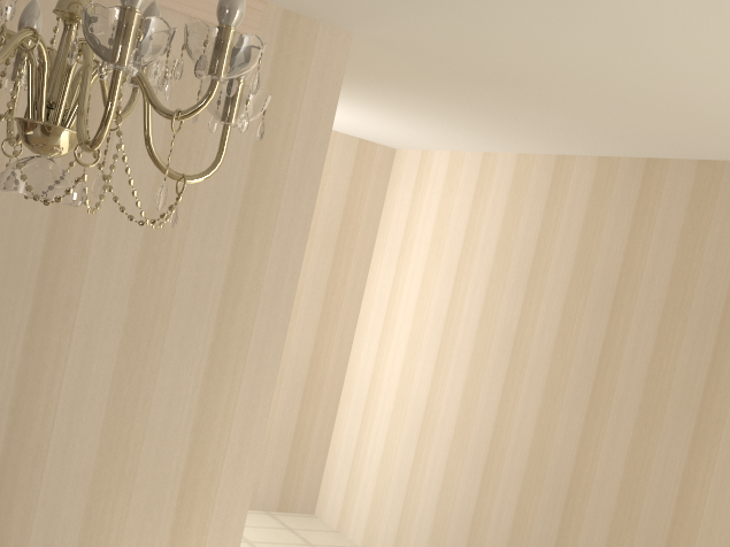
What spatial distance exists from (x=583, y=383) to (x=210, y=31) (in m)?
4.08

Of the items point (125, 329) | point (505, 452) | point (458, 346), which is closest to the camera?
point (125, 329)

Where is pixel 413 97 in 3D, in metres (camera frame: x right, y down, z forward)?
(0.22, -0.79, 4.65)

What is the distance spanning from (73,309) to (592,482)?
2.70 metres

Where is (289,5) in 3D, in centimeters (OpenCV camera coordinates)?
(-25, -89, 340)

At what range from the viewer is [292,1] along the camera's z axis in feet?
11.0

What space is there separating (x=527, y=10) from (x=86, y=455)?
1942 mm

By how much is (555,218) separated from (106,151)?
164 inches

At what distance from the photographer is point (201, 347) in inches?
136

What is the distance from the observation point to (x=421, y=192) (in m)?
6.42

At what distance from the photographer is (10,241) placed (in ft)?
10.1

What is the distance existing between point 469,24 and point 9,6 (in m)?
2.26

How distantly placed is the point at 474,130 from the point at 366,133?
122 cm

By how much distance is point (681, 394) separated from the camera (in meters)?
4.49

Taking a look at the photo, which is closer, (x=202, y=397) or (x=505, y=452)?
(x=202, y=397)

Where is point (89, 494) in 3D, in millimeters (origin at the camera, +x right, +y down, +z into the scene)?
(-911, 730, 3310)

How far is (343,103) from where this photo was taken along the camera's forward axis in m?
5.31

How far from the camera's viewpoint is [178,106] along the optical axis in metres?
3.31

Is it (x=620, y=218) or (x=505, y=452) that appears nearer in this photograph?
(x=620, y=218)

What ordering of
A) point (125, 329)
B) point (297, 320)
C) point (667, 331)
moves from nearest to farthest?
1. point (125, 329)
2. point (667, 331)
3. point (297, 320)

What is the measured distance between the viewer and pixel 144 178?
3.28 meters

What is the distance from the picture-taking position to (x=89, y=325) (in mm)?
3242

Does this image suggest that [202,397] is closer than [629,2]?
No
